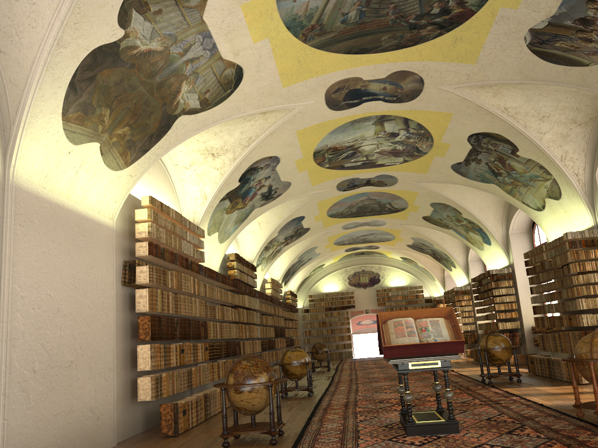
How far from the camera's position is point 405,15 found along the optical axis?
9.80 meters

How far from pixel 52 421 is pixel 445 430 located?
5870 mm

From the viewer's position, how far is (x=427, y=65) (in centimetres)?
1156

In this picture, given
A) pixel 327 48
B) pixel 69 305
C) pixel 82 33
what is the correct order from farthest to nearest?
pixel 327 48 > pixel 69 305 > pixel 82 33

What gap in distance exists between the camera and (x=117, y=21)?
7.41m

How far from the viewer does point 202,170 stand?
554 inches

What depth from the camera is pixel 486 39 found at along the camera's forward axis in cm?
1032

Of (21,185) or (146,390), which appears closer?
(21,185)

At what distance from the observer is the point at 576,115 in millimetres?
12820

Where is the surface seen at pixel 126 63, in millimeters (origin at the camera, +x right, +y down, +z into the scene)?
(-2730, -2700, 8192)

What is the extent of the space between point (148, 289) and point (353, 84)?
6.64m

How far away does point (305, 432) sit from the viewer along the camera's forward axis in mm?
9067

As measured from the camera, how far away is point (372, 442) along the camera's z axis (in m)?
7.79

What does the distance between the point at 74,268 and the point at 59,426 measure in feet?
8.07

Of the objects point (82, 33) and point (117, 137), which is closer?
point (82, 33)

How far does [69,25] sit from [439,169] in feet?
45.3

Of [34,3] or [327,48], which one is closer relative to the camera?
[34,3]

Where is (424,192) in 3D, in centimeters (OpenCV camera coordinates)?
(512, -172, 2115)

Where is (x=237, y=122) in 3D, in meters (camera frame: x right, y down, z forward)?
(-1.51, -2.76, 12.71)

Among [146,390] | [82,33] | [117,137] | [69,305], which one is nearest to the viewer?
[82,33]

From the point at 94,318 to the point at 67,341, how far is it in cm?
94

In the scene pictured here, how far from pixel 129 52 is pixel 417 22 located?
5.46 meters

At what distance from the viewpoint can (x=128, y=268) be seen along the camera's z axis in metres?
10.8
